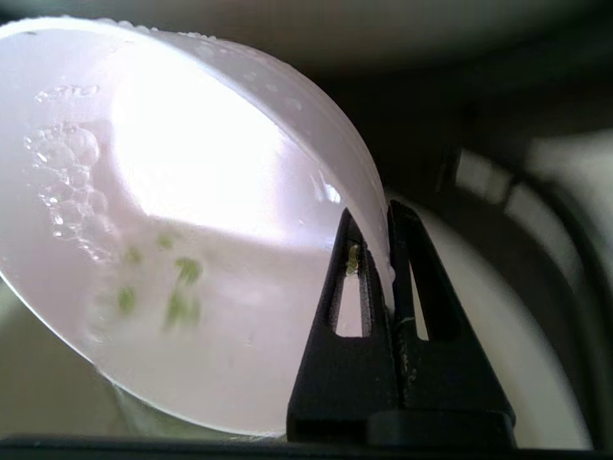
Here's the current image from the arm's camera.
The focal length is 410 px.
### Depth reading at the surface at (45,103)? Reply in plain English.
I'd estimate 6.0 inches.

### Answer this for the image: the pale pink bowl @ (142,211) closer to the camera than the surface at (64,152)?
no

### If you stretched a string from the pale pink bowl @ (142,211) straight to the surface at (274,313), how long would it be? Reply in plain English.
It's about 3.1 inches.

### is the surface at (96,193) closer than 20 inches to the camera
yes

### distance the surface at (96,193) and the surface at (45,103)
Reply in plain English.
Close to 1.9 inches.

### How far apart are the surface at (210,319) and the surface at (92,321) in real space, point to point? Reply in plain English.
Looks like 2.0 inches.

